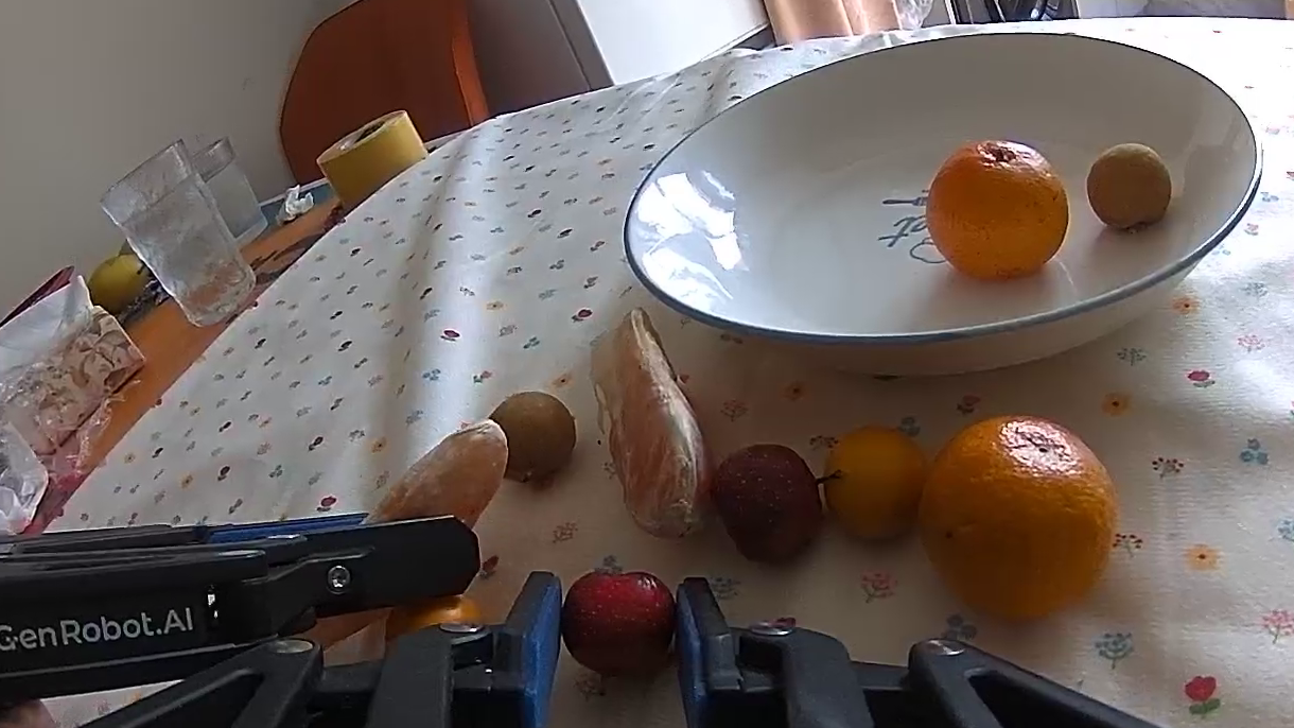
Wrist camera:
Which way, left or right, is the wrong direction to pan the camera to centre the large orange at (1018, 514)? Answer in JSON.

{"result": "left"}

Of the two sideways gaps around the large orange at (1018, 514), is the gap to the left border the larger one? Answer in JSON.

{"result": "yes"}

To keep the dark red fruit at (768, 499) from colliding with the brown round fruit at (539, 433), which sideways direction in the image should it not be moved, right or left? Answer in JSON.

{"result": "left"}

From the camera's spot, on which side of the dark red fruit at (768, 499) should I tell someone to look for the brown round fruit at (539, 433), left or right? Answer in JSON.

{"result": "left"}

To bring the small yellow fruit at (874, 482) horizontally closer to the small red fruit at (618, 617), is moving it rightward in the image the wrong way? Answer in JSON.

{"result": "yes"}

